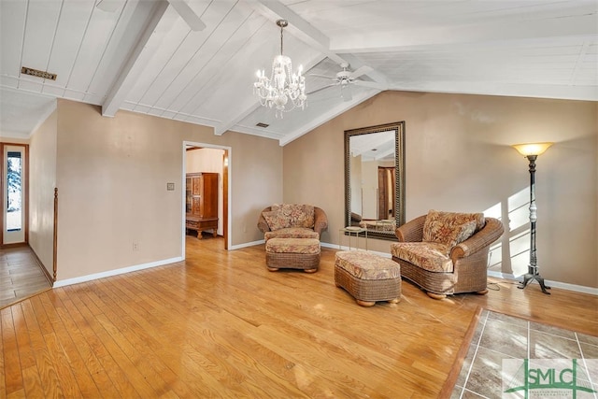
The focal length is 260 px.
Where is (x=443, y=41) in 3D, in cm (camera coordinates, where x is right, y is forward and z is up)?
(139, 252, 152)

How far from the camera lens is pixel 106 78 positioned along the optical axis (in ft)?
10.7

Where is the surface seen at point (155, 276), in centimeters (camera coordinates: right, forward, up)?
(-211, 385, -113)

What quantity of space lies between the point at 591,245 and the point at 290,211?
439 cm

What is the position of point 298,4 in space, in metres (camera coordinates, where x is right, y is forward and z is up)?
(0.00, 2.46, 1.83)

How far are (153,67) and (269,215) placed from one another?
121 inches

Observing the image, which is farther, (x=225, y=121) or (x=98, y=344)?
(x=225, y=121)

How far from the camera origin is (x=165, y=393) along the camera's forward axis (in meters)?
1.61

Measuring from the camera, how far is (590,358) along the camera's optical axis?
6.34 ft

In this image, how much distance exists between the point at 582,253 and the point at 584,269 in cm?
20

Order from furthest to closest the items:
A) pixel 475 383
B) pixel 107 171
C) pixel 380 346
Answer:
1. pixel 107 171
2. pixel 380 346
3. pixel 475 383

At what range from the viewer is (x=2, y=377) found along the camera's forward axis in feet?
5.76

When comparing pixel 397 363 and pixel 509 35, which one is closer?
pixel 397 363

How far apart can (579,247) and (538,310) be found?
1.25 metres

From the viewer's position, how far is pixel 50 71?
297 cm

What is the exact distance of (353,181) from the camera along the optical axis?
5.30m

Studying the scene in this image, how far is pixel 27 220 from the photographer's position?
5805 millimetres

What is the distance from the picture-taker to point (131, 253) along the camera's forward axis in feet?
13.5

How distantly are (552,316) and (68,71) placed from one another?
5821mm

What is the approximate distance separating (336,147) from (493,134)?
2.68 metres

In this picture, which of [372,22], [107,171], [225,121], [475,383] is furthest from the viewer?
[225,121]

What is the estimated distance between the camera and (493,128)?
12.4ft
